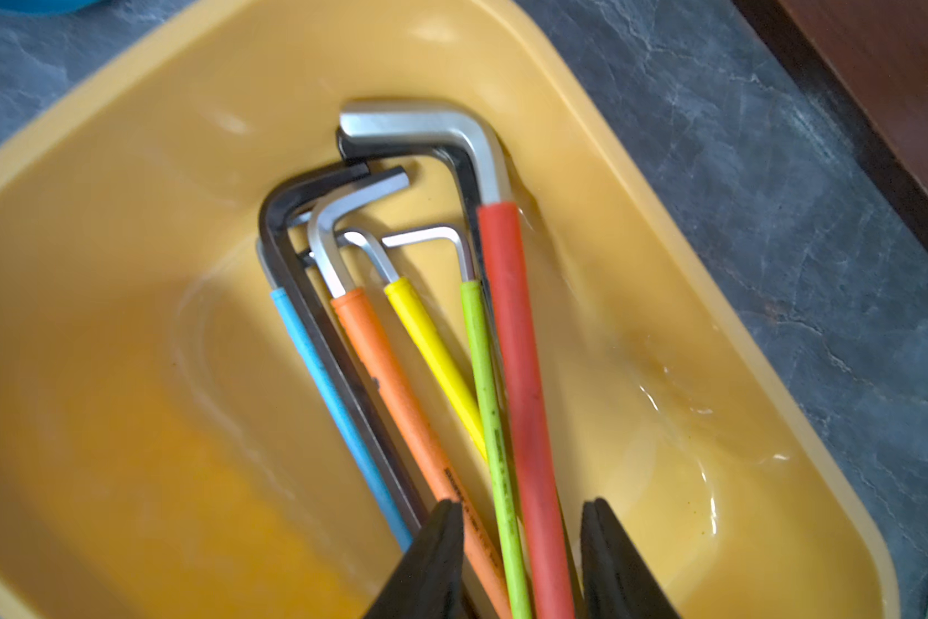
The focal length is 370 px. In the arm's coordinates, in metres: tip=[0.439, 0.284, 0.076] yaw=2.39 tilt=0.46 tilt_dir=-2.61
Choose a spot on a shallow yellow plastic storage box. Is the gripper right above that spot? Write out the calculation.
Shallow yellow plastic storage box: at (186, 522)
Going straight down, the gripper lands at: (504, 462)
Error right in the picture ≈ -0.094 m
Error up in the picture ≈ -0.007 m
Picture right, in the arm's axes = (cos(yaw), sin(yaw)) = (cos(2.39), sin(2.39)) = (-0.731, 0.683)
Picture up, in the arm's axes = (-sin(yaw), cos(yaw)) = (-0.683, -0.731)
Move = error right × picture right + error up × picture up = -0.094 × (-0.731, 0.683) + (-0.007) × (-0.683, -0.731) = (0.073, -0.059) m
Target = tip + move = (0.439, 0.284) + (0.073, -0.059) = (0.512, 0.225) m
Length of the move = √(0.073² + (-0.059)²) = 0.094 m
Lined up (within 0.02 m)? 0.094 ≥ 0.02, so no
